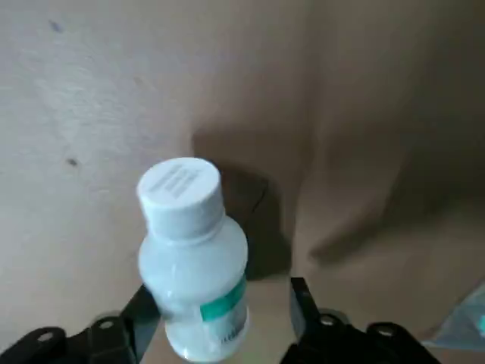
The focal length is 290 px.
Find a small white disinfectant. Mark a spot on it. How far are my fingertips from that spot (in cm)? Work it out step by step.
Where the fingertips would meet: at (227, 286), depth ≈ 15.6 cm
Small white disinfectant: at (192, 258), depth ≈ 10.7 cm
Forward = object depth − fingertip depth = 10.7 − 15.6 = -4.9 cm
Right of the fingertips ≈ -1.0 cm
Down from the fingertips ≈ -2.7 cm
Straight-line distance = √(forward² + right² + down²) = √((-4.9)² + (-1.0)² + (-2.7)²) = 5.7 cm
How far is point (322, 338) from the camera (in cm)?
9.2
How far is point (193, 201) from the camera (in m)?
0.096
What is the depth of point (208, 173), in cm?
10.5
